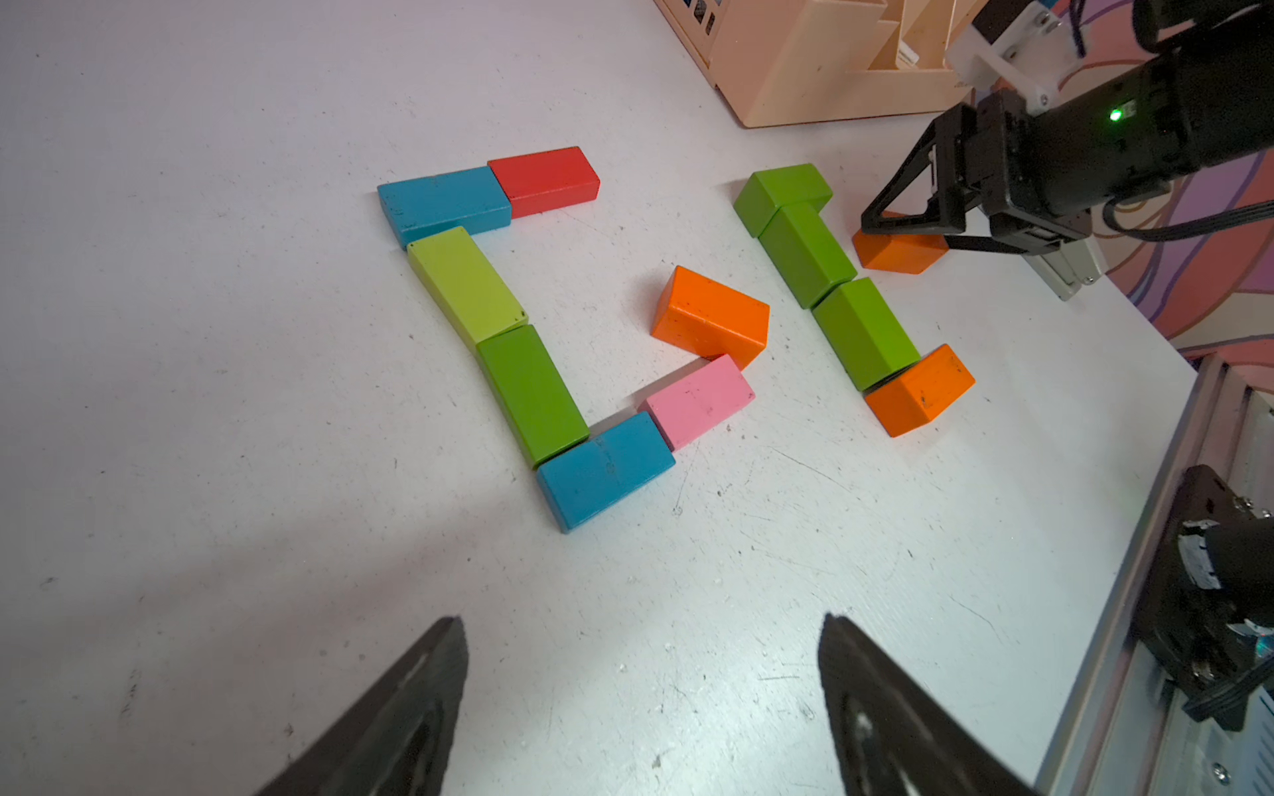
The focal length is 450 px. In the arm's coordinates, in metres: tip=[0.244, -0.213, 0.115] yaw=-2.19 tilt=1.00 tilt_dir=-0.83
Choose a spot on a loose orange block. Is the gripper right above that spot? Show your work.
Loose orange block: at (709, 318)
Spot straight below the gripper: (559, 647)
Offset right in the image ≈ 0.063 m
Offset up in the image ≈ 0.147 m
Image right, in the arm's axes = (cos(yaw), sin(yaw)) = (cos(-2.19), sin(-2.19)) = (-0.580, -0.814)
Image up, in the arm's axes = (-sin(yaw), cos(yaw)) = (0.814, -0.580)
Move = offset right · image right + offset up · image up = 0.063 · (-0.580, -0.814) + 0.147 · (0.814, -0.580) = (0.083, -0.137) m
New position = tip + move = (0.244, -0.213) + (0.083, -0.137) = (0.327, -0.350) m
Distance to move = √(0.083² + (-0.137)²) = 0.160 m
Lined up (within 0.02 m)? 0.160 ≥ 0.02, so no
